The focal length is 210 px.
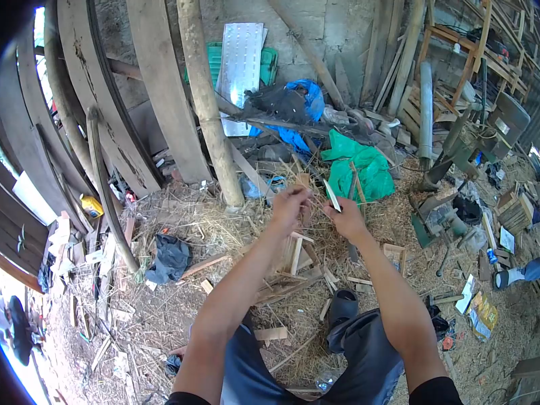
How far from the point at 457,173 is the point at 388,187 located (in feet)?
2.753

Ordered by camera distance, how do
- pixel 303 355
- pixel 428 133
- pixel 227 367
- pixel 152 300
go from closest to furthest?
pixel 227 367 → pixel 303 355 → pixel 152 300 → pixel 428 133

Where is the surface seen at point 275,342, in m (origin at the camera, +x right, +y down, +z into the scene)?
(0.007, 0.536, 0.668)

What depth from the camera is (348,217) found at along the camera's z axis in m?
0.394

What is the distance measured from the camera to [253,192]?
0.969 m

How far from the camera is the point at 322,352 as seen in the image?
2.052 feet

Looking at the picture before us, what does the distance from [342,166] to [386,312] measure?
0.686 m

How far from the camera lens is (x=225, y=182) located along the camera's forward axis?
2.795ft

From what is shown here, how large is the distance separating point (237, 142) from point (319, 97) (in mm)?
534

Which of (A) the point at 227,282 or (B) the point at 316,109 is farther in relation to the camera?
(B) the point at 316,109

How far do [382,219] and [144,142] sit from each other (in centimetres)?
126.7

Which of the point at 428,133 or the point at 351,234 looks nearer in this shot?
the point at 351,234

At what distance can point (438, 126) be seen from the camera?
1100 millimetres

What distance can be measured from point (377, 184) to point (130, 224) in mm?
1256

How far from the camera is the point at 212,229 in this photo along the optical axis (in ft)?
2.972

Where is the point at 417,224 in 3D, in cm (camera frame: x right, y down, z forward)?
(65.6, 9.6, 76.0)

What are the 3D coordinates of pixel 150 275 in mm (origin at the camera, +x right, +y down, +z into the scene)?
(-559, 326, 804)

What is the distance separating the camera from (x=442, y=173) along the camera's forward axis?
2.111 feet

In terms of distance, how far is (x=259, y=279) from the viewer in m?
0.340

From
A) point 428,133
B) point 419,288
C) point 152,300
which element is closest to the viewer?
point 419,288

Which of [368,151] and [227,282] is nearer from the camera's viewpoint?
[227,282]

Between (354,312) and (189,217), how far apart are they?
854 millimetres

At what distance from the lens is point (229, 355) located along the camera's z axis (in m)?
0.292
